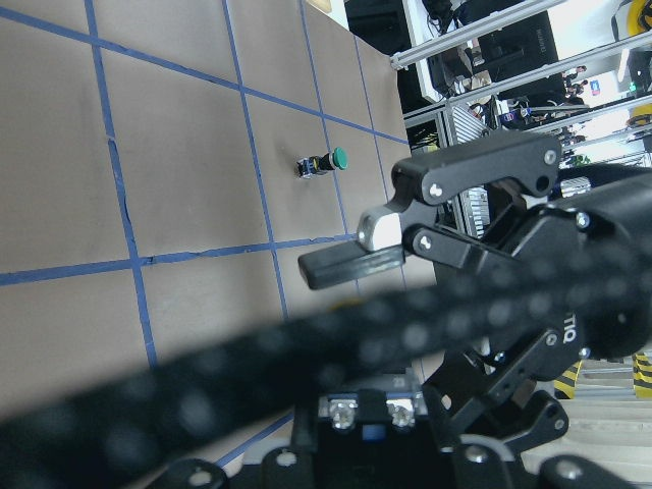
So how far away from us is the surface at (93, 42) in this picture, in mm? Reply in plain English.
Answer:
Measured from the camera, the surface at (93, 42) is 496 mm away.
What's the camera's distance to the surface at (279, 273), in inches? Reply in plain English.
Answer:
Looking through the camera, the surface at (279, 273) is about 27.7 in away.
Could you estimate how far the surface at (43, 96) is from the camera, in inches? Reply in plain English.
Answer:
From the lens, the surface at (43, 96) is about 17.3 in away.
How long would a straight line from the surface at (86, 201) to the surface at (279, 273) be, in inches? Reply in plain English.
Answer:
The surface at (279, 273) lies at a distance from the surface at (86, 201) of about 12.1 in.
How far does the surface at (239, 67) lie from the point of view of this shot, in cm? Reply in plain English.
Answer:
From the viewpoint of this photo, the surface at (239, 67) is 71.0 cm away.
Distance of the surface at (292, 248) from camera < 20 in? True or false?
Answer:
false
